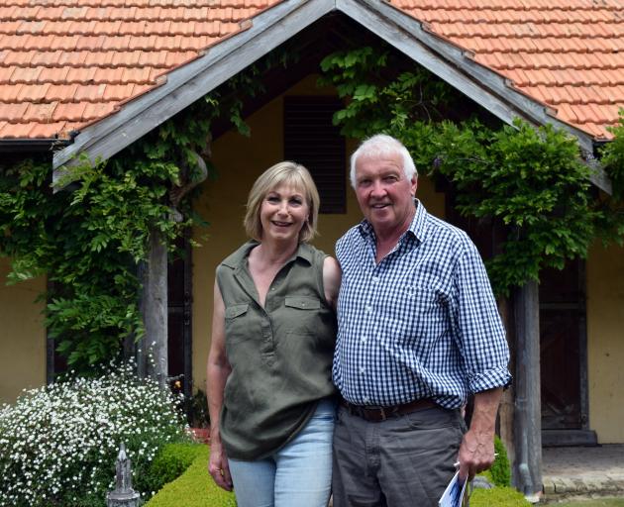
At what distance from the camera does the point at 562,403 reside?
8242 mm

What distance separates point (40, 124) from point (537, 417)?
4.42 metres

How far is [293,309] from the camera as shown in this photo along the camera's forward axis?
3.01m

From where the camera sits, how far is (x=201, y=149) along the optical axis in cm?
646

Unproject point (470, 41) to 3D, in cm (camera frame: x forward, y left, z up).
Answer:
(747, -144, 193)

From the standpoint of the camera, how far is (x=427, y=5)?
804cm

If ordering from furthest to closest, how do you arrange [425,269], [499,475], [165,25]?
[165,25] → [499,475] → [425,269]

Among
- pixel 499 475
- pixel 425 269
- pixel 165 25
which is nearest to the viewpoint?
pixel 425 269

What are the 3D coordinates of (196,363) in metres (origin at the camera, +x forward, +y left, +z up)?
(8.16, 1.14, -1.09)

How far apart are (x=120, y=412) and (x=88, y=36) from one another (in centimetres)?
351

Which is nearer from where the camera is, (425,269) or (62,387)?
(425,269)

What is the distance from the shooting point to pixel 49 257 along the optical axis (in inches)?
255

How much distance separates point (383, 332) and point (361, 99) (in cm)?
369

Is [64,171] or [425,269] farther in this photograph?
[64,171]

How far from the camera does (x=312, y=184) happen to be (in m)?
3.13

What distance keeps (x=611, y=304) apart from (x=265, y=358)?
20.4 ft

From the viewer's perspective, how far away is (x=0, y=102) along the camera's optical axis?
21.8 ft

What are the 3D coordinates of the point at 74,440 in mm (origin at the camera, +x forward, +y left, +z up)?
(5859, 1686, -1327)

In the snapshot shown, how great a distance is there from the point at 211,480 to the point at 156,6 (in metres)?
4.84

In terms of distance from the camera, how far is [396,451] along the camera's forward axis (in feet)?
9.29

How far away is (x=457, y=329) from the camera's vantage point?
2867 mm

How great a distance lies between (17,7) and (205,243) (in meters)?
2.92

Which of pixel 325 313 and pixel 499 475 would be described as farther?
pixel 499 475
